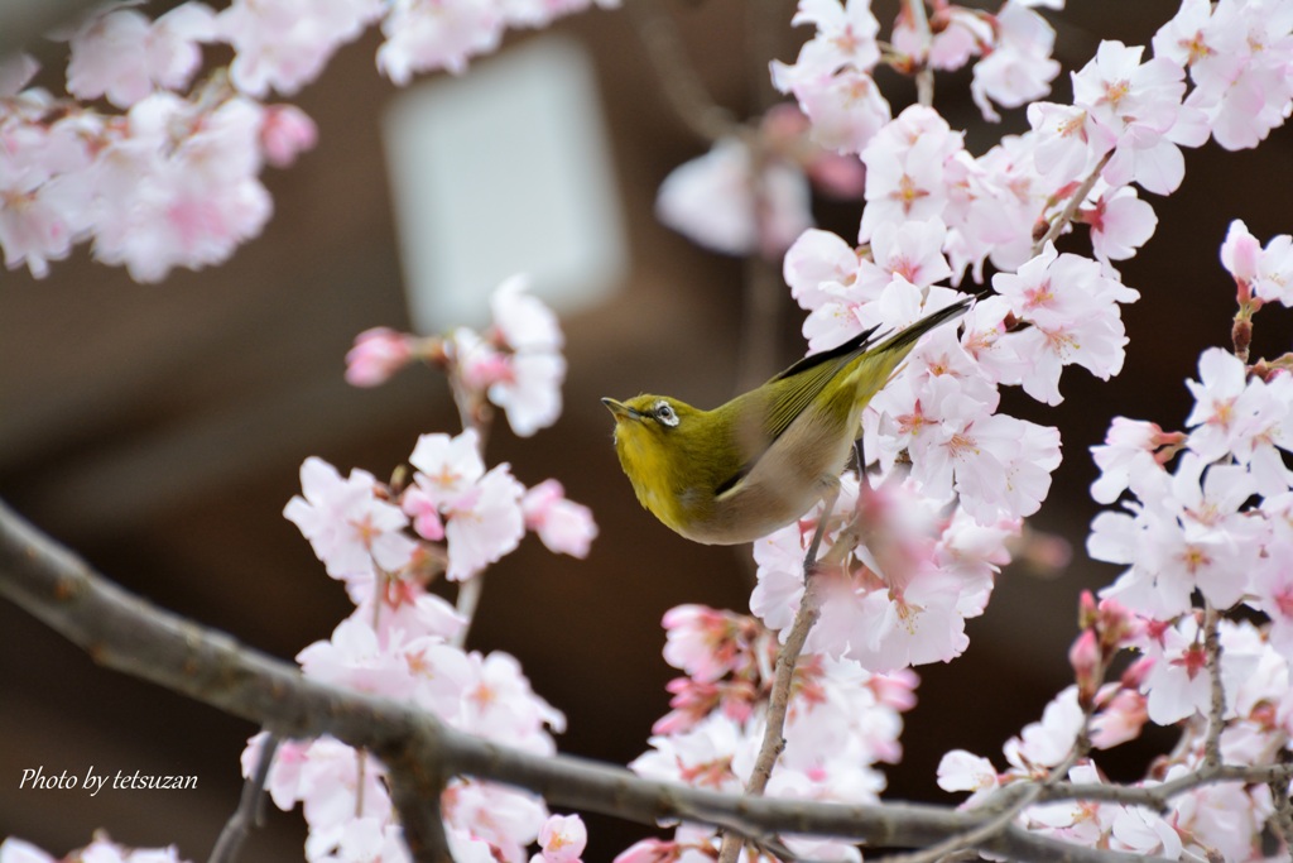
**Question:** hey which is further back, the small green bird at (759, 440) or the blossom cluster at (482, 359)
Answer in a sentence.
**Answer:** It would be the blossom cluster.

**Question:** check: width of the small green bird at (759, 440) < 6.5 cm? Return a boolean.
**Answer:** true

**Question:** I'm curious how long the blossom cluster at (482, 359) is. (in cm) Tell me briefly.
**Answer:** Roughly 6.9 cm.

